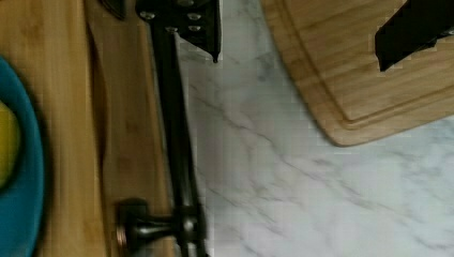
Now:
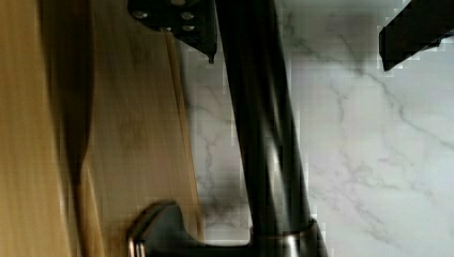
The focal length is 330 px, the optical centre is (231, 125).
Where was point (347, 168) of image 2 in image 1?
[253, 189]
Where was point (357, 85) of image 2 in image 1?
[258, 141]
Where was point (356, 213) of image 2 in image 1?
[258, 215]
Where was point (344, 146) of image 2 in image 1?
[252, 176]
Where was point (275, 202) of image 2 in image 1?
[184, 189]
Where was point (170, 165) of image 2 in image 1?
[151, 182]
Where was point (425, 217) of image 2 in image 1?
[297, 218]
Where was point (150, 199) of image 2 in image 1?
[136, 194]
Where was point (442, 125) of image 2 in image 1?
[304, 164]
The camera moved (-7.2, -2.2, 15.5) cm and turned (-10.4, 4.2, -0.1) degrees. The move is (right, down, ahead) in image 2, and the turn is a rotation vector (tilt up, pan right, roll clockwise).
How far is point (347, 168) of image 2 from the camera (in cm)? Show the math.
Same point in image 1: (253, 189)
Lens distortion: small
With the camera's turn undone = (253, 189) rotated by (10.4, -4.2, 0.1) degrees = (228, 128)
Disparity in x = 228 - 347 = -119 px
Pixels from centre = 228 - 231 = -3 px
Depth = (focal length * move right - pixels from centre * move ahead) / disparity = (330 * (-7.2) - (-3) * 15.5) / (-119) = (-2376 - (-46.5)) / (-119) = -2329.5 / (-119) = 19.6 cm
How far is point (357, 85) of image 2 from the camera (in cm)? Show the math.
Same point in image 1: (258, 141)
Lens distortion: small
With the camera's turn undone = (258, 141) rotated by (10.4, -4.2, 0.1) degrees = (234, 81)
Disparity in x = 234 - 357 = -123 px
Pixels from centre = 234 - 231 = 3 px
Depth = (focal length * move right - pixels from centre * move ahead) / disparity = (330 * (-7.2) - 3 * 15.5) / (-123) = (-2376 - 46.5) / (-123) = -2422.5 / (-123) = 19.7 cm
